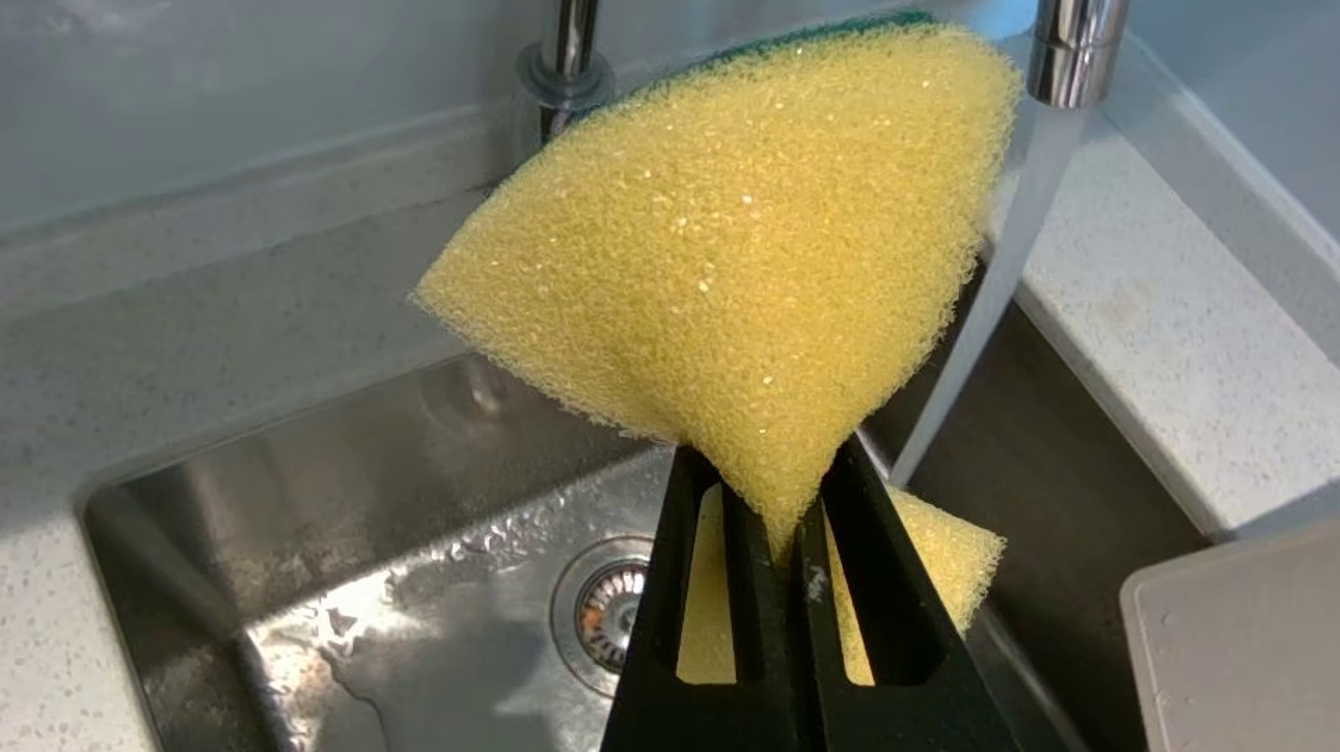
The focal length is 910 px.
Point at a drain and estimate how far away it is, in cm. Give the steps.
Pixel: (599, 588)
Edges: (576, 677), (612, 538)
Size in pixels = sqrt((612 - 576)^2 + (677 - 538)^2) = 144 px
Physical size: about 9.2 cm
Depth = focal length * physical size / size in pixels = 910 * 9.2 / 144 = 58.1 cm
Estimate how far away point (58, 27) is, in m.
0.34
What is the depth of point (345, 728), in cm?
50.3
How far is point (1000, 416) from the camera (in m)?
0.52
